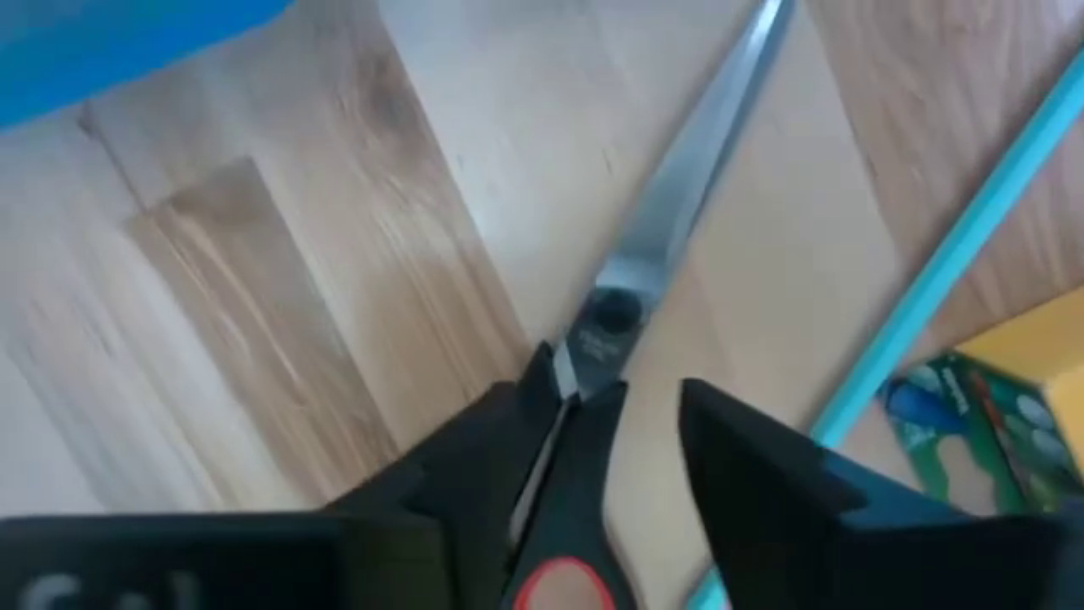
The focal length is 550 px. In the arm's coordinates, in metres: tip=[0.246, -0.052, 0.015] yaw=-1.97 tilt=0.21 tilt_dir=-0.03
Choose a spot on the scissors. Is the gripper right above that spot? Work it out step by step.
Scissors: pixel (613, 322)
Where the gripper would land: (597, 373)
Error right in the image ≈ 0.004 m
Error up in the image ≈ 0.013 m
Image right, in the arm's axes = (cos(yaw), sin(yaw)) = (cos(-1.97), sin(-1.97)) = (-0.389, -0.921)
Image up, in the arm's axes = (-sin(yaw), cos(yaw)) = (0.921, -0.389)
Move = error right × image right + error up × image up = 0.004 × (-0.389, -0.921) + 0.013 × (0.921, -0.389) = (0.010, -0.009) m
Goal = tip + move = (0.246, -0.052) + (0.010, -0.009) = (0.256, -0.061) m
Length of the move = √(0.010² + (-0.009)²) = 0.013 m
Lined up (within 0.02 m)? 0.013 < 0.02, so yes
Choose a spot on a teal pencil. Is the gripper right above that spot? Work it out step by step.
Teal pencil: pixel (944, 270)
Where the gripper would land: (597, 373)
Error right in the image ≈ 0.079 m
Error up in the image ≈ 0.026 m
Image right, in the arm's axes = (cos(yaw), sin(yaw)) = (cos(-1.97), sin(-1.97)) = (-0.389, -0.921)
Image up, in the arm's axes = (-sin(yaw), cos(yaw)) = (0.921, -0.389)
Move = error right × image right + error up × image up = 0.079 × (-0.389, -0.921) + 0.026 × (0.921, -0.389) = (-0.007, -0.083) m
Goal = tip + move = (0.246, -0.052) + (-0.007, -0.083) = (0.239, -0.135) m
Length of the move = √((-0.007)² + (-0.083)²) = 0.083 m
Lined up (within 0.02 m)? 0.083 ≥ 0.02, so no
